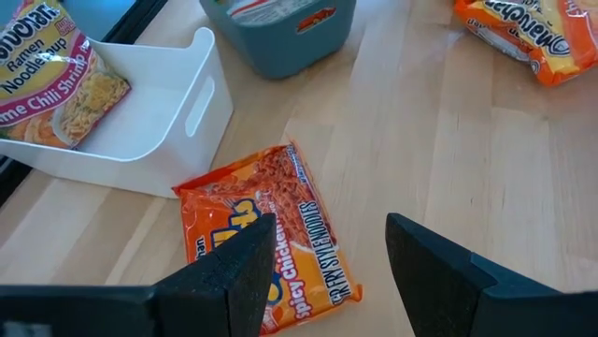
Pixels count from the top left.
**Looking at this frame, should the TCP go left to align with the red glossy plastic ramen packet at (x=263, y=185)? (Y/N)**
Y

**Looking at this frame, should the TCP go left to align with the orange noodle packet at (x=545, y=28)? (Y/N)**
N

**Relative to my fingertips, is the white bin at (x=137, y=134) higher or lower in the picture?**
higher

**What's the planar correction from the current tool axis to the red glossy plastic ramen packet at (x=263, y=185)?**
left by 4.1 cm; down by 3.6 cm

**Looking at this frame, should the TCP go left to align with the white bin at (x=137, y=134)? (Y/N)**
Y

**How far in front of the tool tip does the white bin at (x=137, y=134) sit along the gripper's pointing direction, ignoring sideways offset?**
21.3 cm

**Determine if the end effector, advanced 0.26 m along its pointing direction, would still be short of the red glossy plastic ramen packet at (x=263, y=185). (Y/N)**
N

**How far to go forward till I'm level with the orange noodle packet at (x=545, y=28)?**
21.1 cm

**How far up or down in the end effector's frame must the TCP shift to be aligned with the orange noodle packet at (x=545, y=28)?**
up by 8.5 cm

